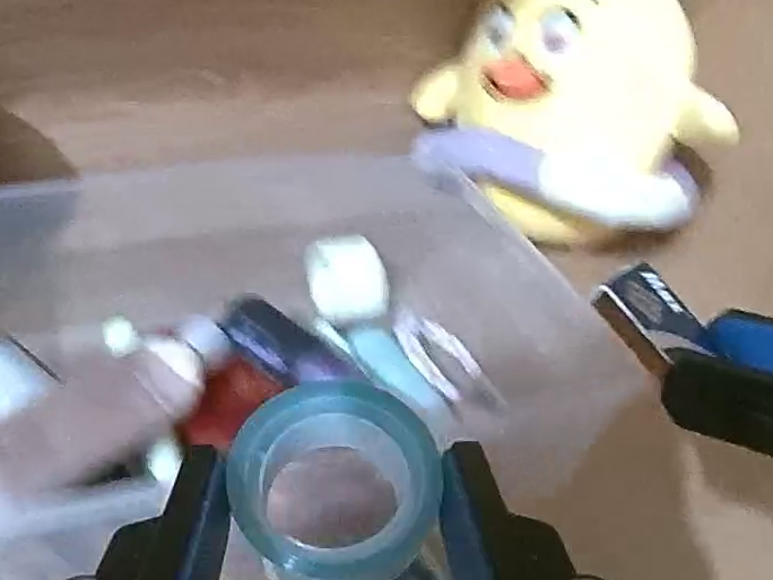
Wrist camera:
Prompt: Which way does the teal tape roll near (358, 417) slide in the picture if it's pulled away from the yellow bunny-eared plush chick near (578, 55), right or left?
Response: left

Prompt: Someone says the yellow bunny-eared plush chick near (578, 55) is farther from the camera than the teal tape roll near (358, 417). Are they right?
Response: yes

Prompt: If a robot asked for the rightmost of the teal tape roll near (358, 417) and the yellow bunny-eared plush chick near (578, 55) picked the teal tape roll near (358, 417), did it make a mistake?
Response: yes

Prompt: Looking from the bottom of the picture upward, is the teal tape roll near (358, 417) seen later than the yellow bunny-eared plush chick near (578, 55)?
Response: no

